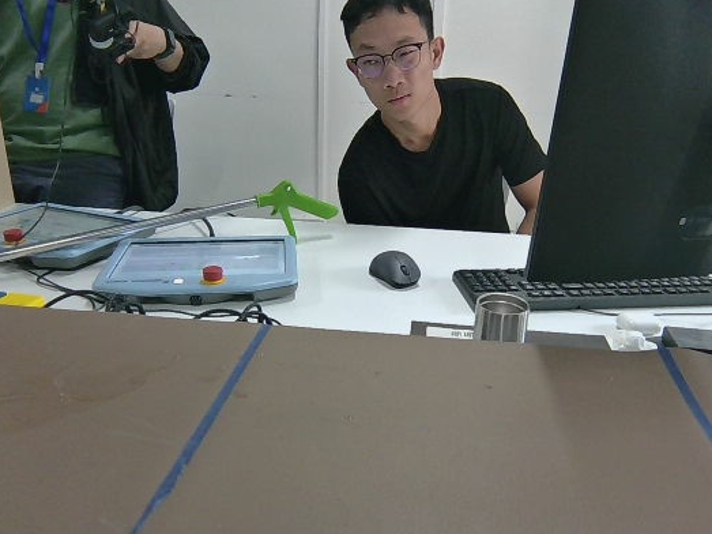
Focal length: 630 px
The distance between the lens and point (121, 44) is 1.418 m.
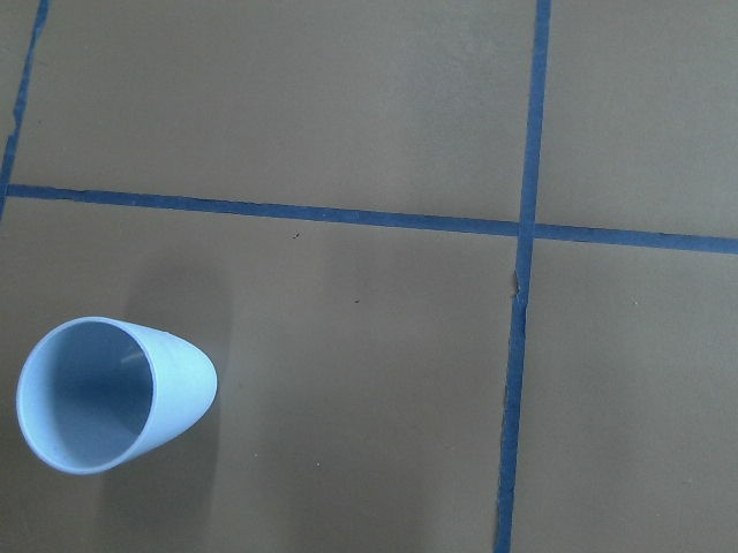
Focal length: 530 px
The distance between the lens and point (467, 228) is 0.366 m.
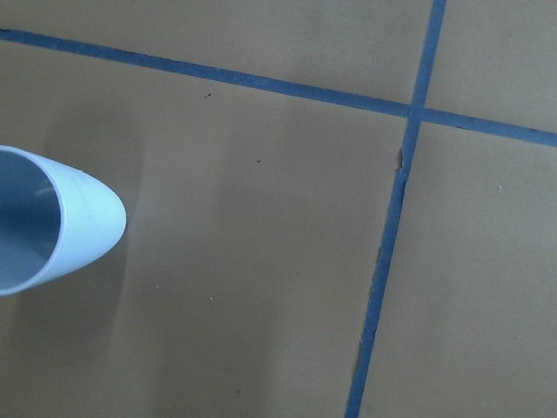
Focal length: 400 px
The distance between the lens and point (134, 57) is 0.315 m.
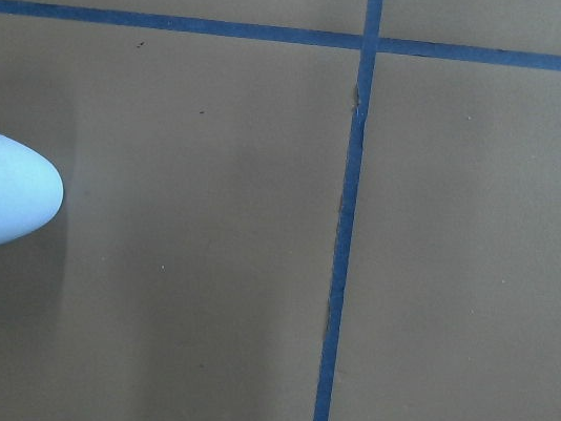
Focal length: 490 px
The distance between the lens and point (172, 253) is 0.341 m.
